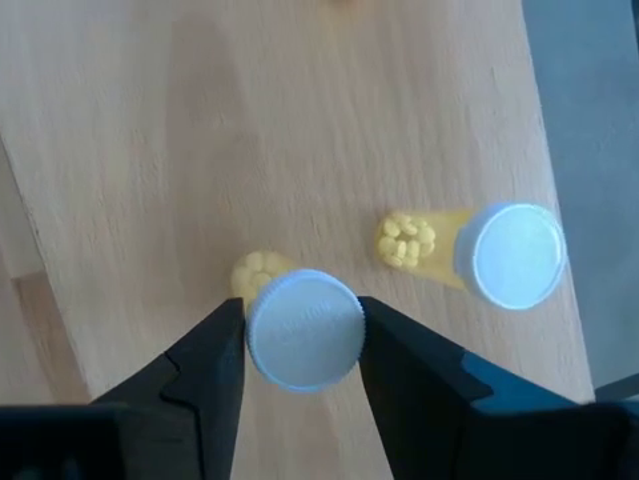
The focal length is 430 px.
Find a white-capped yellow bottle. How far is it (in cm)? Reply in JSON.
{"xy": [300, 328], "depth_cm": 9.5}
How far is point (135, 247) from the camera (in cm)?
14.8
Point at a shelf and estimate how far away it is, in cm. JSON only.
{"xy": [229, 147], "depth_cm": 15.0}
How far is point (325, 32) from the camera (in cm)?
15.3
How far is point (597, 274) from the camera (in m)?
1.321
